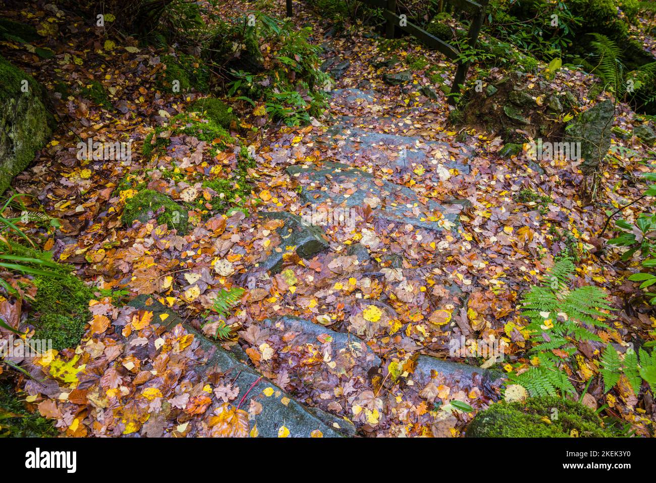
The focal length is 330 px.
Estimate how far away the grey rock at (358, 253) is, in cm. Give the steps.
Endpoints: (350, 245), (369, 259)
True size ≈ 25.0 cm
Apparent size = √((369 - 350)² + (259 - 245)²) = 24 px
Distance from the camera = focal length × true size / apparent size = 330 × 25.0 / 24 = 343.8 cm
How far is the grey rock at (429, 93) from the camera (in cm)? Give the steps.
Endpoints: (420, 87), (437, 99)
True size ≈ 41.9 cm
Apparent size = √((437 - 420)² + (99 - 87)²) = 21 px
Distance from the camera = focal length × true size / apparent size = 330 × 41.9 / 21 = 658.4 cm
